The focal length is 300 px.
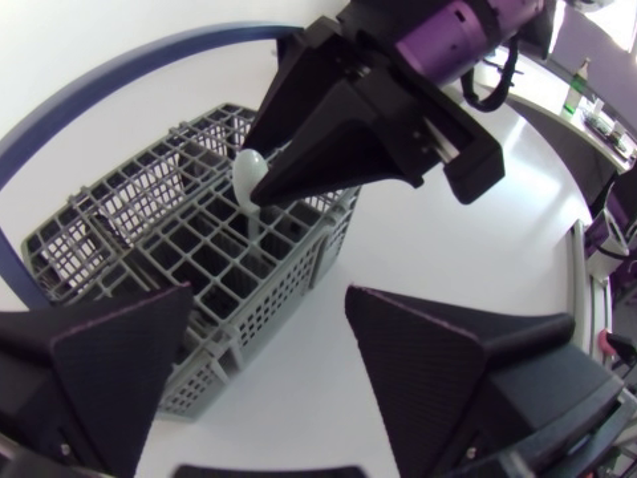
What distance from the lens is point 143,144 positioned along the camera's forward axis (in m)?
0.379

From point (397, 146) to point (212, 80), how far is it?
0.561m

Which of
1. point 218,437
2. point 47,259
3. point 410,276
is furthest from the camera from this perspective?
point 410,276

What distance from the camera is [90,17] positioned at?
0.324 m

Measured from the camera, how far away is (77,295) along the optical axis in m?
0.118

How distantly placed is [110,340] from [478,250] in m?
0.380

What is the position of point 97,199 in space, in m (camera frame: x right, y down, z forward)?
(-0.153, -0.025, 0.168)

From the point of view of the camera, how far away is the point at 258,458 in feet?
0.606

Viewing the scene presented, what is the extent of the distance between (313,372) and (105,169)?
376mm

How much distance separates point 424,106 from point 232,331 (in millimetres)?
127

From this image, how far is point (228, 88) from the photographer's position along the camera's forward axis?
505mm

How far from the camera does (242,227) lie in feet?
0.571

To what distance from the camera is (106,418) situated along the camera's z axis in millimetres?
47

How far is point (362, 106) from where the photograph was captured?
0.330 ft

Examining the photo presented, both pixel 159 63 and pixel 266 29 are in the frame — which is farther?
pixel 266 29

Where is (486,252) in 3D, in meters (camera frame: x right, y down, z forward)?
(0.214, 0.021, 0.340)

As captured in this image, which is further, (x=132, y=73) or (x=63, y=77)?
(x=63, y=77)

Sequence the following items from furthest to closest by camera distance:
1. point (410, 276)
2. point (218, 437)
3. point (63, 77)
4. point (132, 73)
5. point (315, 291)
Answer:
1. point (63, 77)
2. point (410, 276)
3. point (315, 291)
4. point (218, 437)
5. point (132, 73)

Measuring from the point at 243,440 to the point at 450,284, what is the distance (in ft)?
0.824

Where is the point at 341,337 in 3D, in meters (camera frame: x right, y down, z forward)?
(0.022, 0.087, 0.257)

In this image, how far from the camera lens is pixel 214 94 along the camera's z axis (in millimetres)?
483

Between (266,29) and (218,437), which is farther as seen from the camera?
(218,437)

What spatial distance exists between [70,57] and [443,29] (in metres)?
0.619
